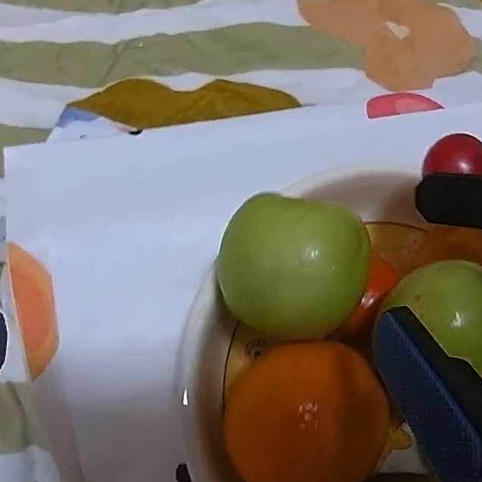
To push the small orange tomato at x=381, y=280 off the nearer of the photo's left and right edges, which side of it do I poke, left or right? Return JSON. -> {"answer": "left"}
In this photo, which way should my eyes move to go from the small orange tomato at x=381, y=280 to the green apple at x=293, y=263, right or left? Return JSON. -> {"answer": "left"}
